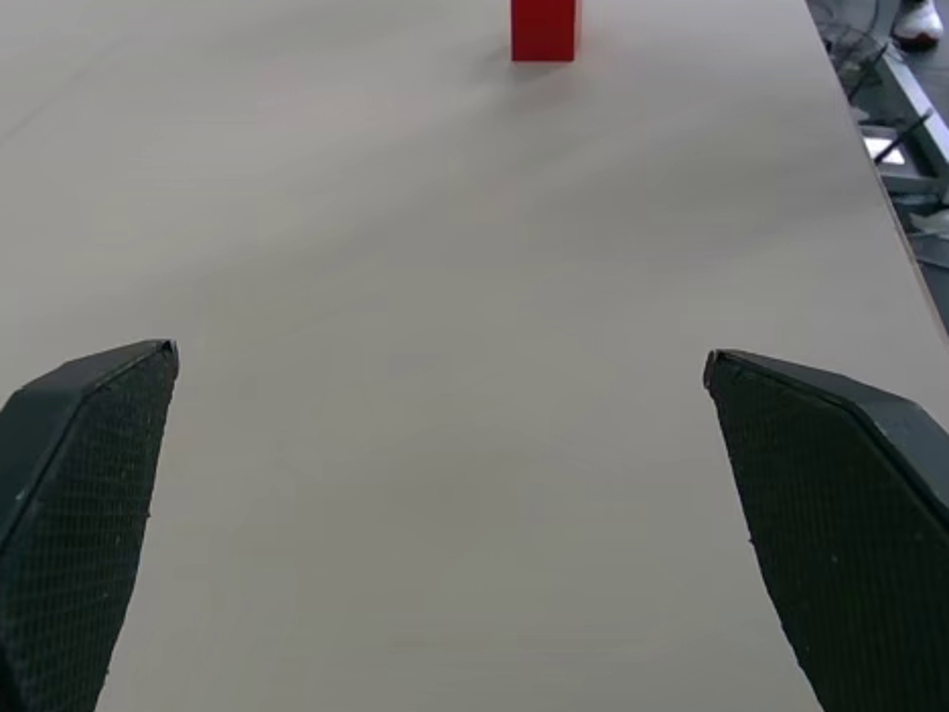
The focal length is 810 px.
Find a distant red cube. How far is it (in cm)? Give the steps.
Pixel: (544, 9)
Edge pixels: (512, 10), (578, 10)
Span in the image = 578 − 512 = 66 px
Real span ≈ 3.5 cm
Depth = focal length × real span / span in the image = 810 × 3.5 / 66 = 43.0 cm
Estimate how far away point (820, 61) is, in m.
0.384
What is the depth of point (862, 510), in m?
0.071
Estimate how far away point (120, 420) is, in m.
0.081
